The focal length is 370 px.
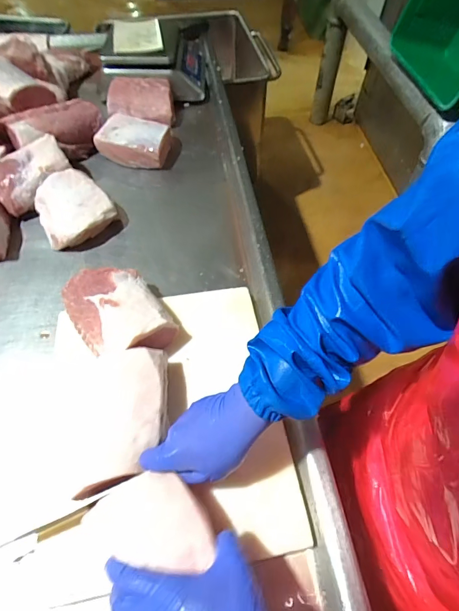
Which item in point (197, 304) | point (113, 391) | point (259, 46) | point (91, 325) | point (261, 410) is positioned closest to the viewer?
point (261, 410)

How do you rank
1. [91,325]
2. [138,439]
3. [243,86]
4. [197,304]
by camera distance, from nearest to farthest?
[138,439], [91,325], [197,304], [243,86]

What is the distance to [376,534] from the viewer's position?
456mm

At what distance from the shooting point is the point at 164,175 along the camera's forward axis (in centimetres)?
81.4

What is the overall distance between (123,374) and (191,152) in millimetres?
596

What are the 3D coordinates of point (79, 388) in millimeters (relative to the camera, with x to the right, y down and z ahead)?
(-204, 113, 498)

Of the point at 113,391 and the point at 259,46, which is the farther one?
the point at 259,46

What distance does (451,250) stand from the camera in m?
0.24

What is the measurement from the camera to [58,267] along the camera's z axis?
2.159ft

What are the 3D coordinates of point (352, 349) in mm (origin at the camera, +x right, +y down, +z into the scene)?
(111, 40, 333)

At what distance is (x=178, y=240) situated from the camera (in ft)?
2.31

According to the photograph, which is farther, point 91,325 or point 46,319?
point 46,319

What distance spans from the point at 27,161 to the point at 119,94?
0.33m

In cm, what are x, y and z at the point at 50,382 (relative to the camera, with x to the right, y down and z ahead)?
(-26.5, 11.5, 54.3)

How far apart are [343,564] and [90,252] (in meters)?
0.60

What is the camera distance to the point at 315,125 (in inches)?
88.63

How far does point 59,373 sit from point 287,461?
34.7 centimetres

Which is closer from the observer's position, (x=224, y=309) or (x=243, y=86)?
(x=224, y=309)

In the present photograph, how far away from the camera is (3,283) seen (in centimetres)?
63.1

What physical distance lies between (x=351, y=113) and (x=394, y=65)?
94.7cm

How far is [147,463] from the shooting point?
39.7 cm

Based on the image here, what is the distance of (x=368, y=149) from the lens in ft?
7.16

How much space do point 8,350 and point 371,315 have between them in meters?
0.53
